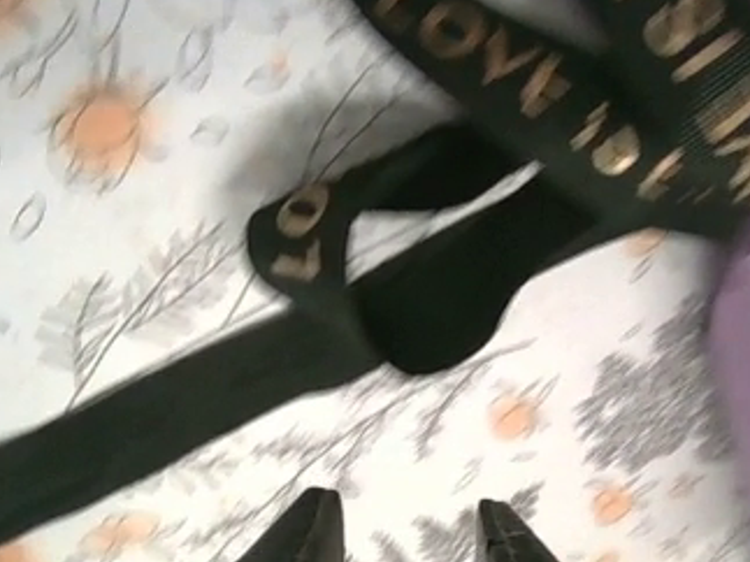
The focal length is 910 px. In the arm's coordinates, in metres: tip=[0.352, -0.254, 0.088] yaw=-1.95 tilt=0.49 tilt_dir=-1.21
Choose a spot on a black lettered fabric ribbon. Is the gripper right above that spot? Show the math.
Black lettered fabric ribbon: pixel (695, 128)
Where the gripper would land: (287, 316)
Gap right in the image ≈ 0.057 m
Gap up in the image ≈ 0.053 m
Image right, in the arm's axes = (cos(yaw), sin(yaw)) = (cos(-1.95), sin(-1.95)) = (-0.370, -0.929)
Image up, in the arm's axes = (-sin(yaw), cos(yaw)) = (0.929, -0.370)
Move = gap right * image right + gap up * image up = 0.057 * (-0.370, -0.929) + 0.053 * (0.929, -0.370) = (0.028, -0.073) m
New position = tip + move = (0.352, -0.254) + (0.028, -0.073) = (0.380, -0.327) m
Length of the move = sqrt(0.028^2 + (-0.073)^2) = 0.078 m
Lined up (within 0.02 m)? 0.078 >= 0.02, so no
